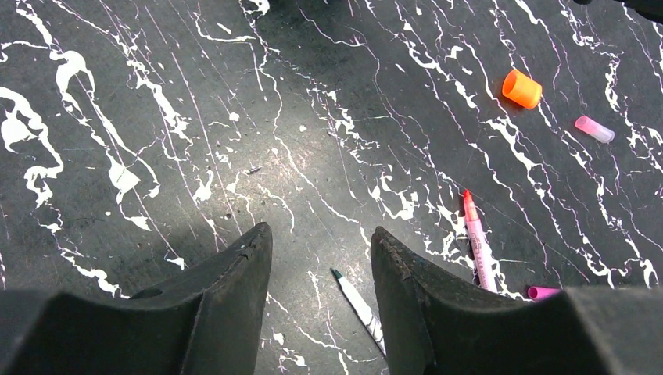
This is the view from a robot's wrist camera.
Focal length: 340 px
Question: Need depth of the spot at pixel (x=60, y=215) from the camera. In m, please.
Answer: about 0.196 m

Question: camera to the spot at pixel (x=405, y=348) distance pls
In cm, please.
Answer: about 8.6 cm

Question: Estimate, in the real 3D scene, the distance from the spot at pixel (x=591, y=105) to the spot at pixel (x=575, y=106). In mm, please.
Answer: about 23 mm

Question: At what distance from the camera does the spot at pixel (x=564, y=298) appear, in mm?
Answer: about 34 mm

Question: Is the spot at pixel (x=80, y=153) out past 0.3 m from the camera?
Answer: no

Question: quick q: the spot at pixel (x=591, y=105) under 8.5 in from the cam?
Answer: no

